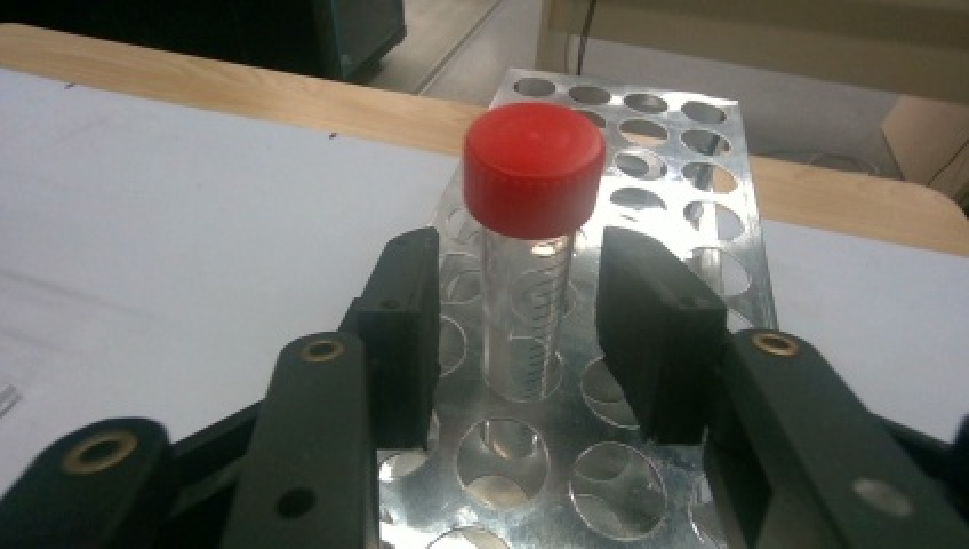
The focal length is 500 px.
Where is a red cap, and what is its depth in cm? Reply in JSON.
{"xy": [533, 142], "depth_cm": 7.1}
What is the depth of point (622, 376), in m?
0.094
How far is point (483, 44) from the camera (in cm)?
209.9
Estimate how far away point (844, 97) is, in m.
1.970
